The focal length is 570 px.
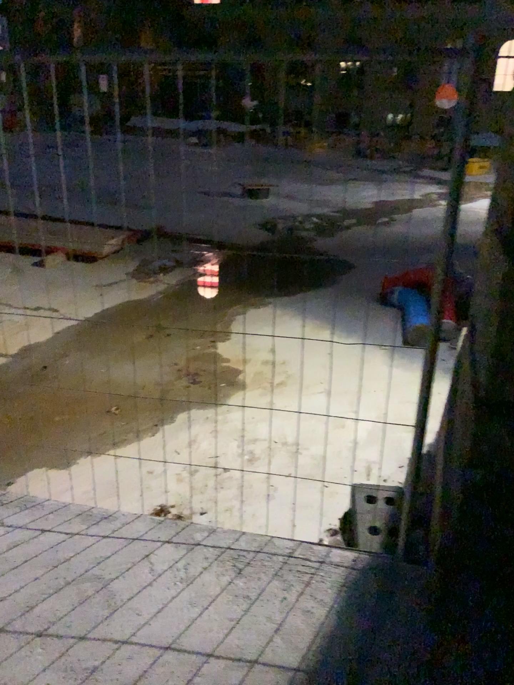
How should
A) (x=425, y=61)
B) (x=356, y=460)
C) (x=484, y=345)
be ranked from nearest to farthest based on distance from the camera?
(x=425, y=61), (x=484, y=345), (x=356, y=460)

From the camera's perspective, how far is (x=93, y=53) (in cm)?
179

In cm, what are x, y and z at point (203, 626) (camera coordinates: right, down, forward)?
(-16, 91, 177)

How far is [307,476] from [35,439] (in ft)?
5.28

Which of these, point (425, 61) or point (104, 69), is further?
point (104, 69)

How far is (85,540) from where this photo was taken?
214cm

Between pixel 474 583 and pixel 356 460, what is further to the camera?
pixel 356 460

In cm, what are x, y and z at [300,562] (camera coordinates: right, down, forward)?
(16, 81, 203)

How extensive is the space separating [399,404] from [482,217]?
1954 mm

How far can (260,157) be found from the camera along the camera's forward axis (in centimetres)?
181

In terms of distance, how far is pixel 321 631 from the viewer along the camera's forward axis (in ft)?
5.74

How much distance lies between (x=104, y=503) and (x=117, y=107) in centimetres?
177

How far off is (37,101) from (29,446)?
2.04m

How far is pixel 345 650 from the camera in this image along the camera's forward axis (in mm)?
1697

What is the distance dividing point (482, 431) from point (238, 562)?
97 cm

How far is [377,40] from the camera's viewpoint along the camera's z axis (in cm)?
163

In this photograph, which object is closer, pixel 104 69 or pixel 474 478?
pixel 104 69

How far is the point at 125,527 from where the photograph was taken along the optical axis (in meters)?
2.22

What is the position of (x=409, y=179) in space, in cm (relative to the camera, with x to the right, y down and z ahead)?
(47, -48, 175)

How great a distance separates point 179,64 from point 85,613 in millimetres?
1758

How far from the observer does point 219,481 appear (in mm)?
2865

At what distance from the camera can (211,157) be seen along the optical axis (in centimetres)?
185

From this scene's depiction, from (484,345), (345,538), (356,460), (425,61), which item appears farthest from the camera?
(356,460)
